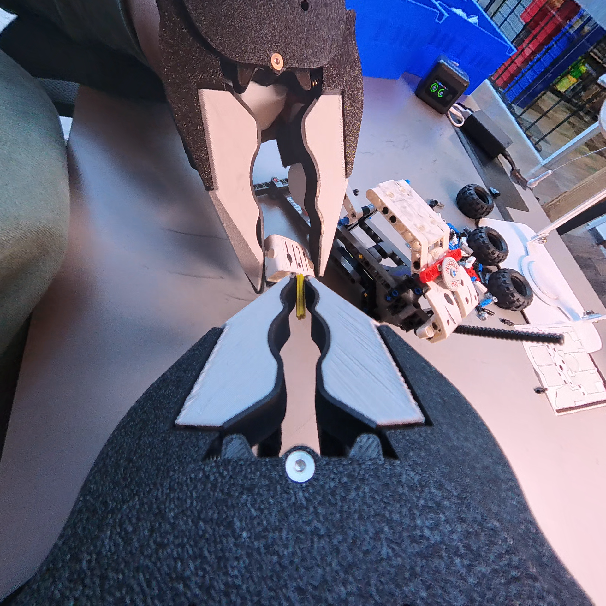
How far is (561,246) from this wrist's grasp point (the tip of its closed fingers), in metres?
0.60

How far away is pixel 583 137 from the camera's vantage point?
2.76 metres

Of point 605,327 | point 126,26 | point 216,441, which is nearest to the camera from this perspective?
point 216,441

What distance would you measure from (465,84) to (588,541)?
66.7cm

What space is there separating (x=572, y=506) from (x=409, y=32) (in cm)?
65.1

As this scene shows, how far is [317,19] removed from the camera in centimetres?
11.5

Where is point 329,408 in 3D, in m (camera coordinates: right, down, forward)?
(0.007, 0.029, 0.071)

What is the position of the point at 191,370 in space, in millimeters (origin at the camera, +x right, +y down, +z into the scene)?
(-34, 21, 78)

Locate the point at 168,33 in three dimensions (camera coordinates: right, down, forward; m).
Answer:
(-0.054, -0.107, 0.101)

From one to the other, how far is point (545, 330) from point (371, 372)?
0.40 meters

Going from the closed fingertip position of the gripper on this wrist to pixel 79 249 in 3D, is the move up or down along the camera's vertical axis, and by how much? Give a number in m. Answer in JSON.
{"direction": "up", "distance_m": 0.020}

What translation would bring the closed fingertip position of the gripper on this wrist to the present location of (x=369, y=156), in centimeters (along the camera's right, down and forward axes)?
(9.2, -18.8, 19.8)

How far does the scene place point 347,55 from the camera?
12.9cm

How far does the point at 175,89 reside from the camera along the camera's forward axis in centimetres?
10.8

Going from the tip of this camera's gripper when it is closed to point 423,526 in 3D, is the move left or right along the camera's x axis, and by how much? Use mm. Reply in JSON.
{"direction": "right", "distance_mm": 21}

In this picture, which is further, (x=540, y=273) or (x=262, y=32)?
(x=540, y=273)

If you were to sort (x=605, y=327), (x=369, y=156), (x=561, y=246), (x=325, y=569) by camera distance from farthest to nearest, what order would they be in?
(x=561, y=246), (x=605, y=327), (x=369, y=156), (x=325, y=569)

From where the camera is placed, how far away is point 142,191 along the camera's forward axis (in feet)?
0.66

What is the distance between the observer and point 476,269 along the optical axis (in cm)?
33.4

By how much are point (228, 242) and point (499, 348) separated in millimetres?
316

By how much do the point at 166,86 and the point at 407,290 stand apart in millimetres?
170

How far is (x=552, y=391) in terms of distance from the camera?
0.29m

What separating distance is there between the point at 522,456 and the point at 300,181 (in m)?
0.32

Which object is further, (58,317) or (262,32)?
(58,317)

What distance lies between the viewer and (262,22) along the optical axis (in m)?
0.11

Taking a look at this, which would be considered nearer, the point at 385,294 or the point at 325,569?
the point at 325,569

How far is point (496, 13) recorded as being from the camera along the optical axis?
3.70m
